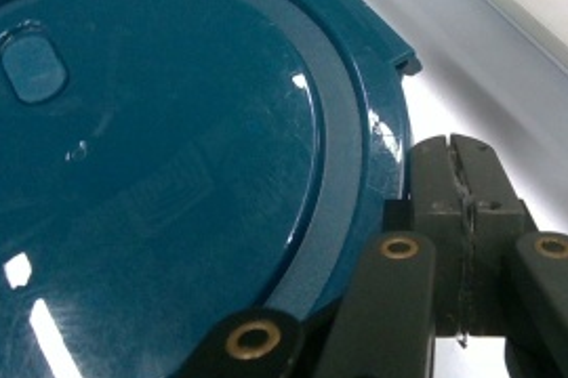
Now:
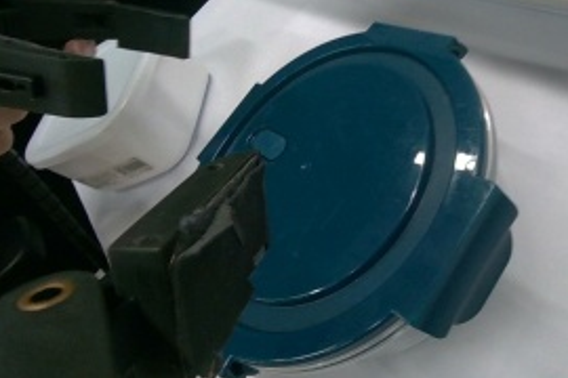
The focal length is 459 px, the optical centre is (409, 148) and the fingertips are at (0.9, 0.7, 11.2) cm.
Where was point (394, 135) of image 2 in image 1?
[250, 180]
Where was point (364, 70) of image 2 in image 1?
[251, 21]
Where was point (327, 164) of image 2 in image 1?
[119, 161]
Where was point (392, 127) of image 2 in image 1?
[253, 161]
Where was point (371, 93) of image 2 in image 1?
[244, 70]
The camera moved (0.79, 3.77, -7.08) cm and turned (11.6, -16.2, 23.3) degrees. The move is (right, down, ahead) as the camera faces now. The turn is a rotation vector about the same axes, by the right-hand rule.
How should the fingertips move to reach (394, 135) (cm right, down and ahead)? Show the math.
Same point in image 1: (250, 180)
Lens distortion: small
With the camera's turn undone = (250, 180) rotated by (-11.6, 16.2, -23.3) degrees = (423, 305)
Shift in y = 305 - 135 = 170 px
Pixels from centre = 305 - 148 = 157 px
Depth = (focal length * move down - pixels from centre * move ahead) / shift = (459 * 3.77 - 157 * (-7.08)) / 170 = (1730.43 - (-1111.56)) / 170 = 2841.99 / 170 = 16.7 cm
Right of the camera = (x - centre x) * depth / focal length = (394 - 409) * 16.7 / 459 = -0.5 cm
Down from the camera = (y - centre y) * depth / focal length = (135 - 148) * 16.7 / 459 = -0.5 cm
Offset = (right, down, depth) - fingertips = (-0.5, -0.5, 16.7) - (0.9, 0.7, 11.2) = (-1.4, -1.2, 5.5) cm
If I closed now, would that point be between the fingertips? no
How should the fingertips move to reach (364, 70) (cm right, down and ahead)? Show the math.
Same point in image 1: (251, 21)
Lens distortion: small
With the camera's turn undone = (251, 21) rotated by (-11.6, 16.2, -23.3) degrees = (370, 161)
Shift in y = 161 - 70 = 91 px
Pixels from centre = 161 - 148 = 13 px
Depth = (focal length * move down - pixels from centre * move ahead) / shift = (459 * 3.77 - 13 * (-7.08)) / 91 = (1730.43 - (-92.04)) / 91 = 1822.47 / 91 = 20.0 cm
Right of the camera = (x - centre x) * depth / focal length = (364 - 409) * 20.0 / 459 = -2.0 cm
Down from the camera = (y - centre y) * depth / focal length = (70 - 148) * 20.0 / 459 = -3.4 cm
Offset = (right, down, depth) - fingertips = (-2.0, -3.4, 20.0) - (0.9, 0.7, 11.2) = (-2.9, -4.1, 8.8) cm
If I closed now, would that point be between the fingertips? no
